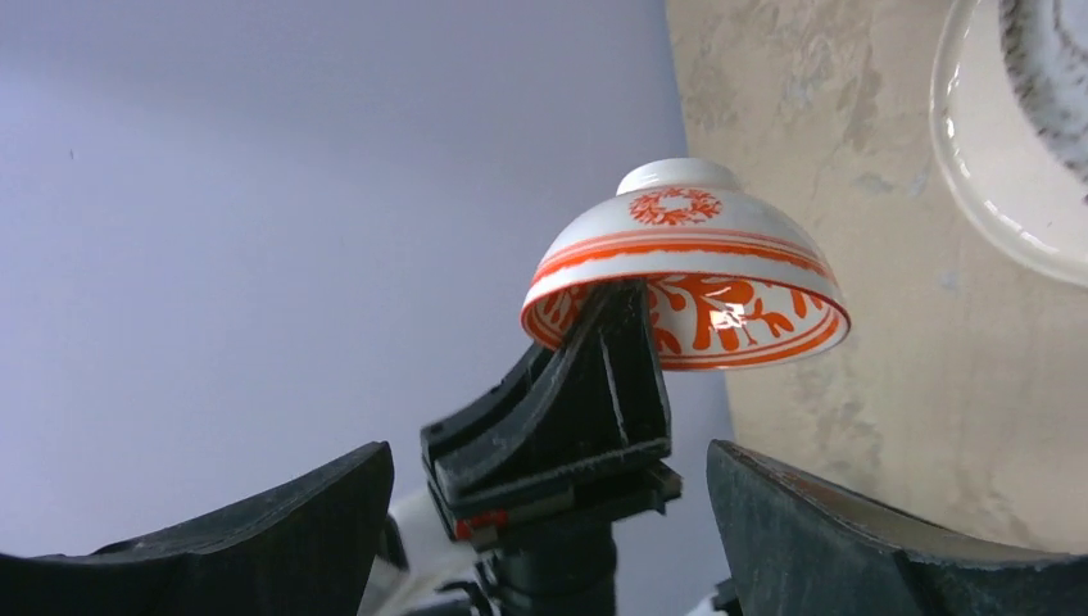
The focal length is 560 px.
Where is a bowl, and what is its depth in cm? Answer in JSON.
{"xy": [730, 263], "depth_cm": 15.2}
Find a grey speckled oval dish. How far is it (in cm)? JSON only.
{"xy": [1037, 31], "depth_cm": 27.5}
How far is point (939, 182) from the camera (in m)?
0.360
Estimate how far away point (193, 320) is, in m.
0.612
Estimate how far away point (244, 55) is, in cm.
61.8
